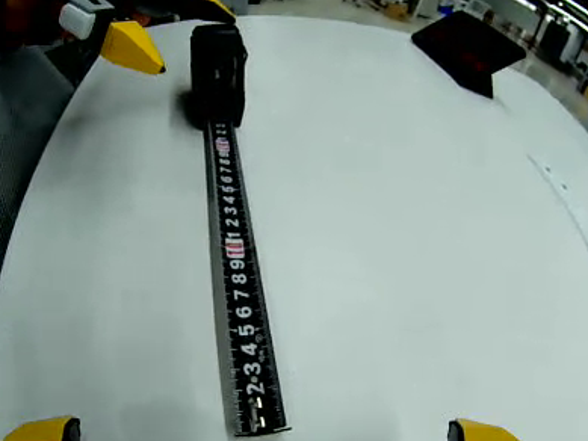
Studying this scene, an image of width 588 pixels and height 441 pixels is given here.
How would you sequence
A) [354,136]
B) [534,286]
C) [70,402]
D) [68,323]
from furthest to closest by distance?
[354,136] > [534,286] > [68,323] > [70,402]

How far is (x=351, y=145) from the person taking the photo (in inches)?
10.22

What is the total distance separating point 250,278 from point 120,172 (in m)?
0.136

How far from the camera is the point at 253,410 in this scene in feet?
0.420

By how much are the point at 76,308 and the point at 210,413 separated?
0.329 feet

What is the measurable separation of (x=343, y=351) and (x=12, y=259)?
0.232m

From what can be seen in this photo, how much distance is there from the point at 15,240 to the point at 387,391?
0.269 meters

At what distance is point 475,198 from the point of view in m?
0.245

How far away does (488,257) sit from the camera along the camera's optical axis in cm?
20.9

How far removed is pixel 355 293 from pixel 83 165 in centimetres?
23.0

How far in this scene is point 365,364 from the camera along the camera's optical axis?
154mm

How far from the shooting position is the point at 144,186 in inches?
8.30

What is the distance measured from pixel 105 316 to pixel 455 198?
0.871 feet

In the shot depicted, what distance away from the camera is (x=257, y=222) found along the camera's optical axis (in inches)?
7.92

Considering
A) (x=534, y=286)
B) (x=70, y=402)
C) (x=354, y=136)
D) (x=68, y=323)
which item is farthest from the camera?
(x=354, y=136)

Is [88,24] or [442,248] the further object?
[442,248]

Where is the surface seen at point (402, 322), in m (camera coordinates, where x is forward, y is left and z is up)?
(0.171, -0.064, -0.057)

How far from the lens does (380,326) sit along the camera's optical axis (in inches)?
6.61

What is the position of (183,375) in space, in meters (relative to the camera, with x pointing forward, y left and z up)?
(0.139, 0.055, -0.077)

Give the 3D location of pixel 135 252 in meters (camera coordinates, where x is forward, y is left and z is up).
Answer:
(0.178, 0.097, -0.018)

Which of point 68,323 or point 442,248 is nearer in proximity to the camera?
point 68,323

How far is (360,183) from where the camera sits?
0.233m

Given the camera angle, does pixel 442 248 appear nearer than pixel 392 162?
Yes
